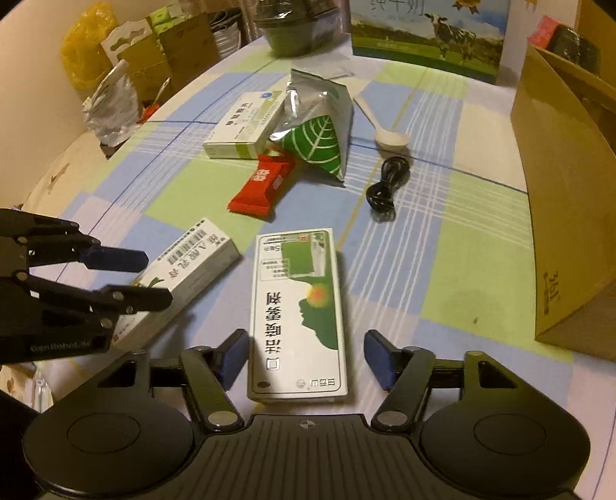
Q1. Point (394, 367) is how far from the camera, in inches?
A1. Close to 3.8 in.

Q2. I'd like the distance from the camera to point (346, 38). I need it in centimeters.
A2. The camera is 50.3 cm from point (346, 38).

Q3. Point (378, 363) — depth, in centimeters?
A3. Looks like 11.3 cm.

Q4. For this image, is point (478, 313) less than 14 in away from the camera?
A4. Yep

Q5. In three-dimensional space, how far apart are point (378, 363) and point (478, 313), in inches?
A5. 4.4 in

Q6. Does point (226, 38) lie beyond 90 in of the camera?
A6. Nope

